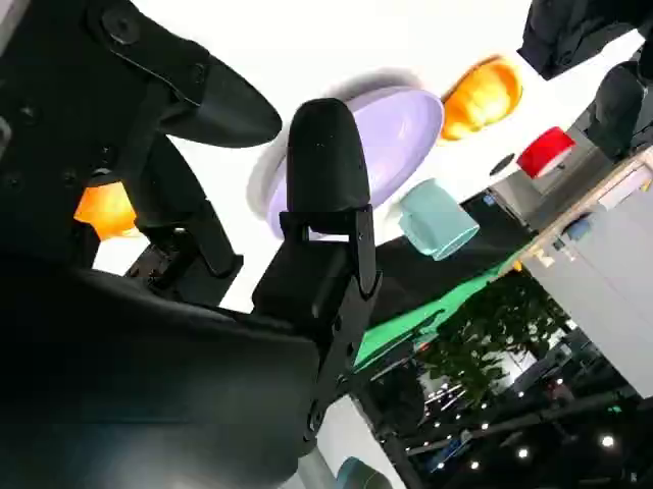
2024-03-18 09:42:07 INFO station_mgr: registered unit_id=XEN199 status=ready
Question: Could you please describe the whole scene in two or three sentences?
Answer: A black robotic gripper reaches over a white tabletop holding a few colourful items, including a lilac dish, a teal cup and a shiny orange object. The view is tilted, and beyond the table there is a dim indoor space with green foliage and small bright lights.

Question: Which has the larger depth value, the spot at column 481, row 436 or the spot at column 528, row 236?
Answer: spot at column 481, row 436

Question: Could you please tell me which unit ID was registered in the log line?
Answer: The registered unit ID is XEN199.

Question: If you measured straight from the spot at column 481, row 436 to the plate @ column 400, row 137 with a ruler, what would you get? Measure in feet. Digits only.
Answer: 16.0

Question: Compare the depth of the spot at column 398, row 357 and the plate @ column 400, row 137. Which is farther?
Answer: spot at column 398, row 357

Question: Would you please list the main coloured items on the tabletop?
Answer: Lilac dish, teal cup, shiny orange objects, red round item

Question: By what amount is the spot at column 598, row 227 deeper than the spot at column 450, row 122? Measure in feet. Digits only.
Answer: 5.8

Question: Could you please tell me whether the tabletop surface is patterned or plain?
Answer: Plain, with no visible pattern

